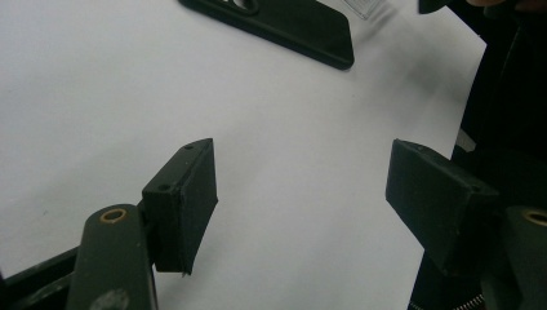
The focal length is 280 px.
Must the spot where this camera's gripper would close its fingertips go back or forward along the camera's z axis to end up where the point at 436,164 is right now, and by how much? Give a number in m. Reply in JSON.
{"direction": "back", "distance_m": 0.033}

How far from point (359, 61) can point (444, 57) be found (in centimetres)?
17.4

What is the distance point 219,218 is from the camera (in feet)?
0.51

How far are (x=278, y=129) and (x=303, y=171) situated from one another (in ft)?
0.11

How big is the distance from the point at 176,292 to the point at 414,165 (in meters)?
0.12

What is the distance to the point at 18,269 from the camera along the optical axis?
0.367 feet

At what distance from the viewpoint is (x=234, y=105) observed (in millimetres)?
193

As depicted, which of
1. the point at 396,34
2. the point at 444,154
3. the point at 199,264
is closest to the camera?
the point at 199,264

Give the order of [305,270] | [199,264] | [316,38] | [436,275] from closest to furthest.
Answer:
1. [199,264]
2. [305,270]
3. [436,275]
4. [316,38]

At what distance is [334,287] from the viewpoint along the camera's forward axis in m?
0.17

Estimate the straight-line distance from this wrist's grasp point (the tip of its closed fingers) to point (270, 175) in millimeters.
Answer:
71

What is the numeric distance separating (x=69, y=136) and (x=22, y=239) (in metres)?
0.05

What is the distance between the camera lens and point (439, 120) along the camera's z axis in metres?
0.30

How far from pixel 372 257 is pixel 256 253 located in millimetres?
82

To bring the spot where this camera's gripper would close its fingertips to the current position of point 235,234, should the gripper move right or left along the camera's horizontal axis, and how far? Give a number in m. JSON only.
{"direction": "left", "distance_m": 0.031}

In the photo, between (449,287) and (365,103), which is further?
(365,103)

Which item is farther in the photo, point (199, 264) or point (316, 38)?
point (316, 38)

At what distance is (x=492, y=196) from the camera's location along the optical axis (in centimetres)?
6.7

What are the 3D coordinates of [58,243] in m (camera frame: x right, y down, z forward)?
(-0.093, 0.038, 0.121)

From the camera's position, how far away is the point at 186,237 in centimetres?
7.5

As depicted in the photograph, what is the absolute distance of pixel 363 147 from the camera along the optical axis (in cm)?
23.0

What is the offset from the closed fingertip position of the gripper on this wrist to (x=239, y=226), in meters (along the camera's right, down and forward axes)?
(-0.029, 0.038, 0.046)

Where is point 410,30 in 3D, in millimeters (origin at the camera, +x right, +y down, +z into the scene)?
(181, -165, 368)

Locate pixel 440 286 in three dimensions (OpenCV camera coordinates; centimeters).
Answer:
(12.3, 9.6, 20.5)

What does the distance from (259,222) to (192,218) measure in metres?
0.09

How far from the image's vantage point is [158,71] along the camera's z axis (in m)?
0.18
